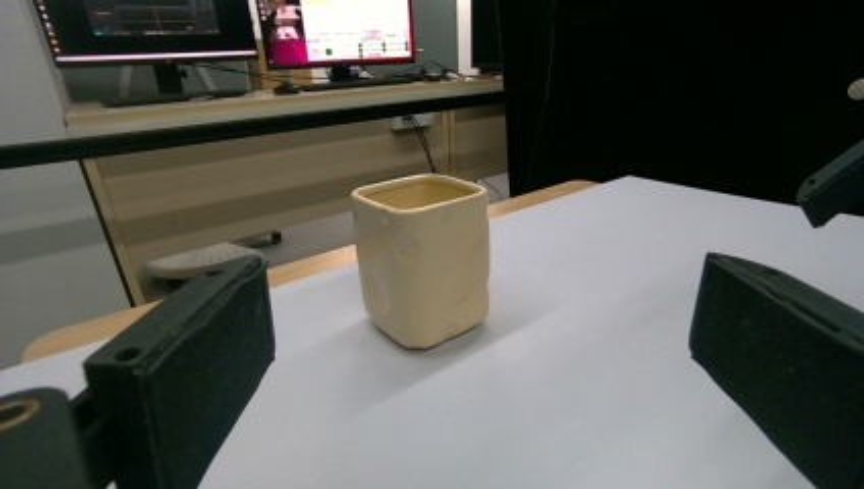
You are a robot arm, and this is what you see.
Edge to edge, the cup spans 94 millimeters.
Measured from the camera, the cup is 284 millimeters away.
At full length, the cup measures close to 136 millimeters.
